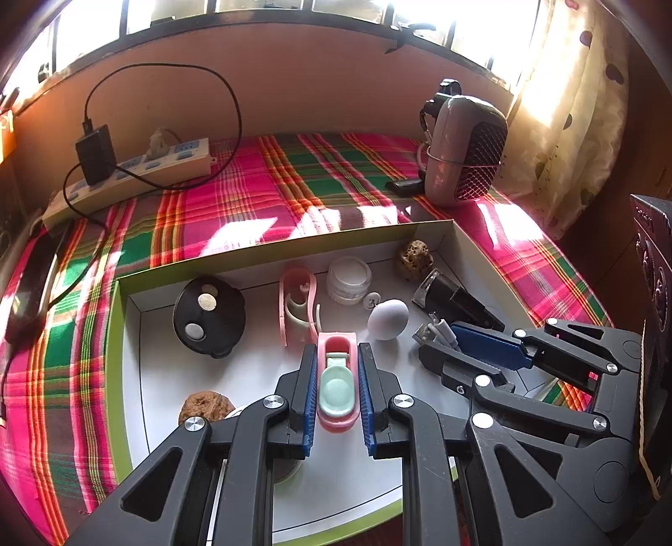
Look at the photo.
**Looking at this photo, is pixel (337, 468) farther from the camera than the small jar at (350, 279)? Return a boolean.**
false

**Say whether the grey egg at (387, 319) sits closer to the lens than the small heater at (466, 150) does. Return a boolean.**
true

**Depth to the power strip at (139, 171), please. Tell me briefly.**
Depth: 212 millimeters.

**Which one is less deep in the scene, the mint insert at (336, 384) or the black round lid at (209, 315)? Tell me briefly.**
It looks like the mint insert is nearer.

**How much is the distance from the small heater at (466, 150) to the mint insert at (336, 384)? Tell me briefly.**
They're about 238 millimeters apart.

